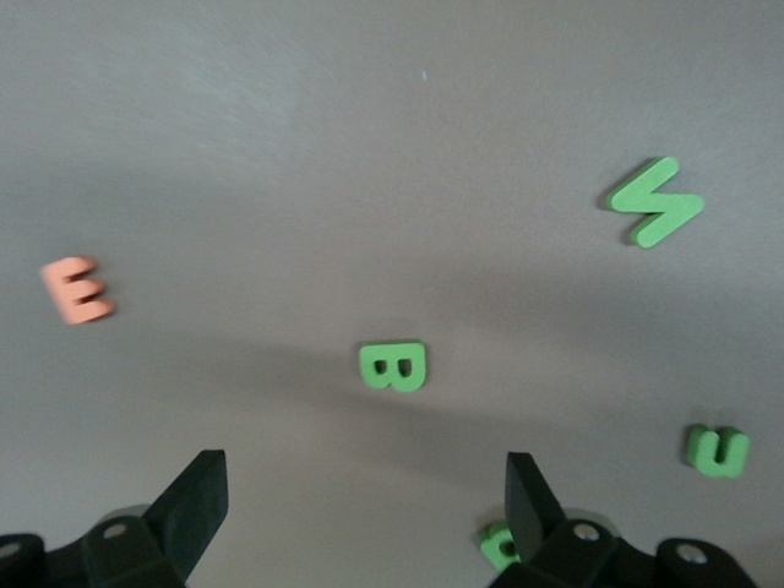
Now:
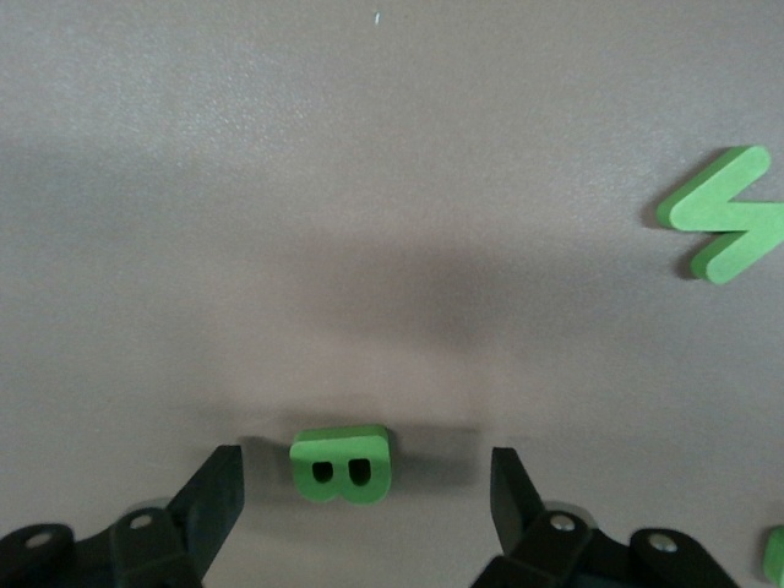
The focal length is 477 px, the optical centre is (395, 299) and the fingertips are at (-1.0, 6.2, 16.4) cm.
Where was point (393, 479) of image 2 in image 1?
[427, 375]
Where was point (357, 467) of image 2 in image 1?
[403, 365]
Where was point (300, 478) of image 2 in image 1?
[366, 370]
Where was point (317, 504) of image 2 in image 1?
[377, 389]
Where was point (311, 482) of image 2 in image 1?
[373, 373]
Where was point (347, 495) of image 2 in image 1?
[396, 383]
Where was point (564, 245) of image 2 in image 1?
[543, 221]
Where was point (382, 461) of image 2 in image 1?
[420, 361]
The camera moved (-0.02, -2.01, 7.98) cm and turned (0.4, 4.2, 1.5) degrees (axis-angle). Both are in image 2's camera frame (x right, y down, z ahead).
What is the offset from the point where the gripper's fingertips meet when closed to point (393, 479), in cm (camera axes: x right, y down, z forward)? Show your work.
In image 1: (427, 375)
Lens distortion: small
Without the rotation = (427, 375) rotated by (-0.4, -4.2, -1.5) degrees = (394, 378)
Parallax in y = 378 − 479 = -101 px
Pixels from centre = 378 − 299 = 79 px
Depth = (focal length × move down − pixels from centre × move ahead) / parallax = (477 × (-2.01) − 79 × 7.98) / (-101) = (-958.77 − 630.42) / (-101) = -1589.19 / (-101) = 15.7 cm
Right of the camera = (x − centre x) × depth / focal length = (393 − 395) × 15.7 / 477 = -0.1 cm
Down from the camera = (y − centre y) × depth / focal length = (479 − 299) × 15.7 / 477 = 5.9 cm
Offset = (right, down, depth) − fingertips = (-0.1, 5.9, 15.7) − (-1.0, 6.2, 16.4) = (0.9, -0.3, -0.7) cm
Between the fingers? yes
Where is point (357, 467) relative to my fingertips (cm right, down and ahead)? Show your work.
In image 1: (403, 365)
Lens distortion: small
Without the rotation = (403, 365) rotated by (-0.4, -4.2, -1.5) degrees = (370, 369)
Parallax in y = 369 − 467 = -98 px
Pixels from centre = 369 − 299 = 70 px
Depth = (focal length × move down − pixels from centre × move ahead) / parallax = (477 × (-2.01) − 70 × 7.98) / (-98) = (-958.77 − 558.6) / (-98) = -1517.37 / (-98) = 15.5 cm
Right of the camera = (x − centre x) × depth / focal length = (357 − 395) × 15.5 / 477 = -1.2 cm
Down from the camera = (y − centre y) × depth / focal length = (467 − 299) × 15.5 / 477 = 5.5 cm
Offset = (right, down, depth) − fingertips = (-1.2, 5.5, 15.5) − (-1.0, 6.2, 16.4) = (-0.2, -0.7, -0.9) cm
Between the fingers? yes
